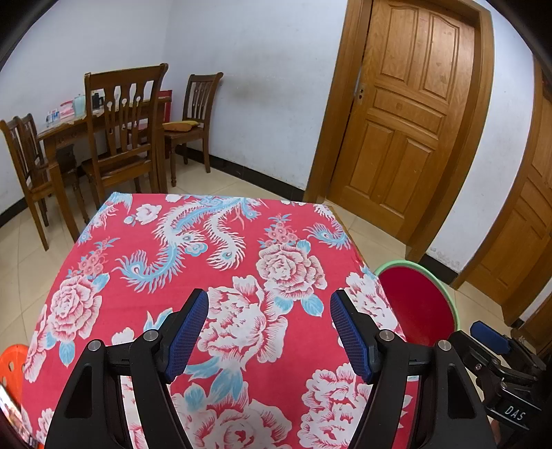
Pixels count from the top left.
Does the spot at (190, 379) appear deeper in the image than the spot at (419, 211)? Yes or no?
No
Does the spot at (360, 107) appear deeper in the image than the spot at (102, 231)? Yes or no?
Yes
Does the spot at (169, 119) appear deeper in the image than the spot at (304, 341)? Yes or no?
Yes
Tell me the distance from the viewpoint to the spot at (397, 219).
1.43 metres or so.
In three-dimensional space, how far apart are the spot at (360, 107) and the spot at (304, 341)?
My estimate is 1.58 metres.
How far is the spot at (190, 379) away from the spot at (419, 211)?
About 1.66 metres.
